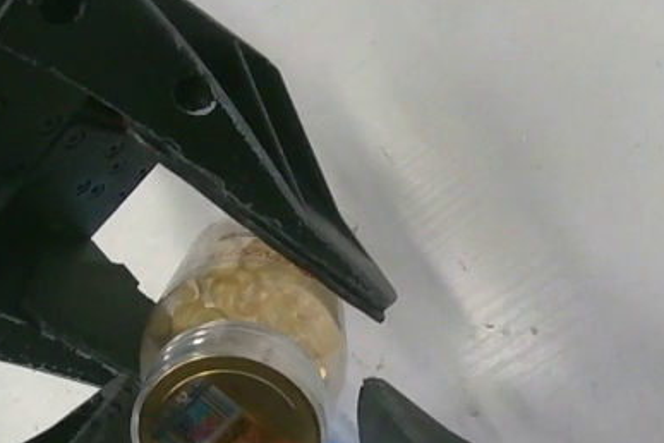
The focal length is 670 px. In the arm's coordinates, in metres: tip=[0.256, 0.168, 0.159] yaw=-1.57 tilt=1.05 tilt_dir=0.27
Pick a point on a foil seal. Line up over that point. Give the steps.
Foil seal: pixel (227, 431)
Spot straight below the gripper: (251, 391)
Gap right in the picture ≈ 0.003 m
Gap up in the picture ≈ -0.007 m
Picture right, in the arm's axes = (cos(yaw), sin(yaw)) = (cos(-1.57), sin(-1.57)) = (0.001, -1.000)
Picture up, in the arm's axes = (-sin(yaw), cos(yaw)) = (1.000, 0.001)
Move = gap right × picture right + gap up × picture up = 0.003 × (0.001, -1.000) + (-0.007) × (1.000, 0.001) = (-0.007, -0.003) m
Target = tip + move = (0.256, 0.168) + (-0.007, -0.003) = (0.249, 0.165) m
Distance to move = √((-0.007)² + (-0.003)²) = 0.008 m
Lined up before moving (within 0.02 m)? 0.008 < 0.02, so yes
